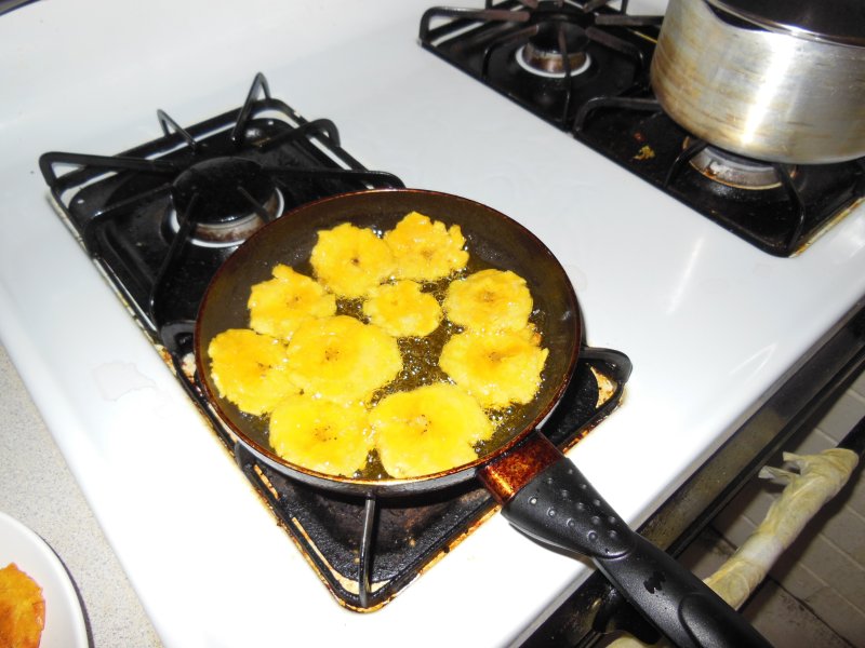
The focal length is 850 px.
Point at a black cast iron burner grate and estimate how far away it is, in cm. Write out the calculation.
Location: (174, 282)
Opposite edges: (144, 148), (451, 545)
Span in the image = √((451 - 144)² + (545 - 148)²) = 502 px
Real span ≈ 40.3 cm
Depth = focal length × real span / span in the image = 850 × 40.3 / 502 = 68.2 cm
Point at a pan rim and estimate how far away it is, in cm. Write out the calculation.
Location: (385, 483)
Opposite edges: (203, 386), (580, 340)
Span in the image = √((580 - 203)² + (386 - 340)²) = 380 px
Real span ≈ 22.3 cm
Depth = focal length × real span / span in the image = 850 × 22.3 / 380 = 49.9 cm
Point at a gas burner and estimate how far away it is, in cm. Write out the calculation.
Location: (224, 201)
Opposite edges: (170, 210), (280, 193)
Span in the image = √((280 - 170)² + (210 - 193)²) = 111 px
Real span ≈ 9.0 cm
Depth = focal length × real span / span in the image = 850 × 9.0 / 111 = 68.9 cm
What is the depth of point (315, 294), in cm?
64.6
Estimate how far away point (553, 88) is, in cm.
86.0
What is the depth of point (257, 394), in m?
0.585
